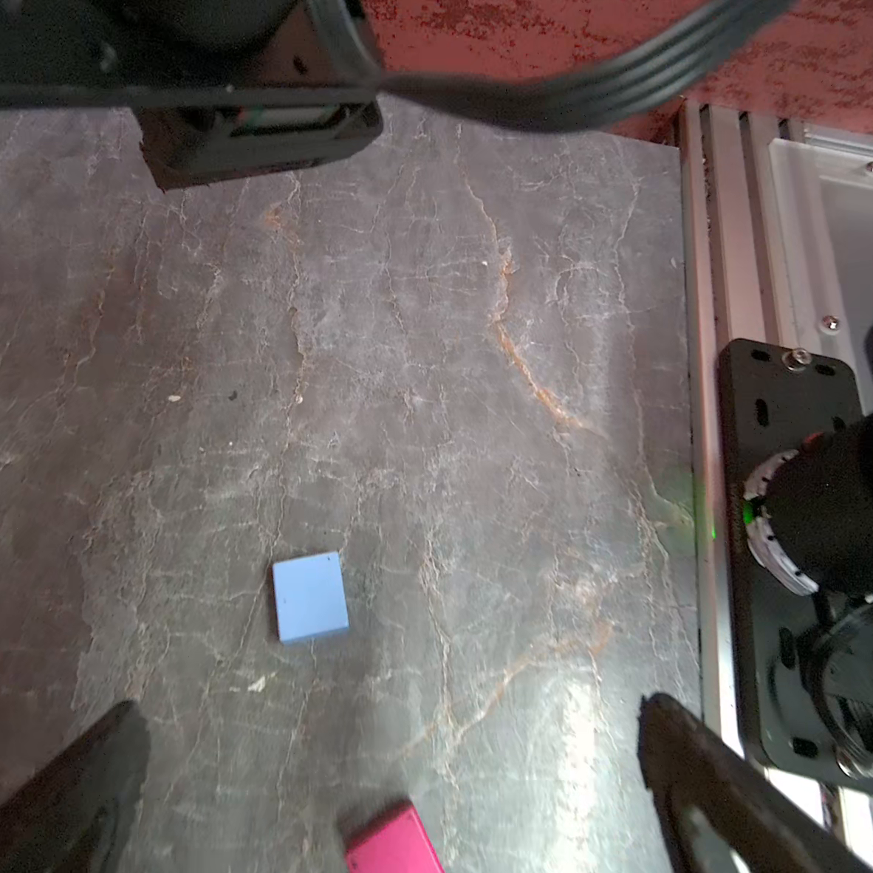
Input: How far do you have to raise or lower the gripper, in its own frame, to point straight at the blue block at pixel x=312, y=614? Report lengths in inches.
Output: 2.6 inches down
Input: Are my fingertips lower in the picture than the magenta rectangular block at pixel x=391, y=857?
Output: No
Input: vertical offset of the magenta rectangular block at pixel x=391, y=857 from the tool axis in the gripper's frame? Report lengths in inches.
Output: 4.4 inches down
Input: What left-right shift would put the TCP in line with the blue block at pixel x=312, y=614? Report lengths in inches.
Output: 1.3 inches left
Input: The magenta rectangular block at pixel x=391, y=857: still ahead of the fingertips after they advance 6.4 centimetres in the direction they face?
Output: No
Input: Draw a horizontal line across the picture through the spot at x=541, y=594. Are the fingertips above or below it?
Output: Below
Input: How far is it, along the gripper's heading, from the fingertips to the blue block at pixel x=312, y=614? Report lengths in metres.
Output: 0.091 metres
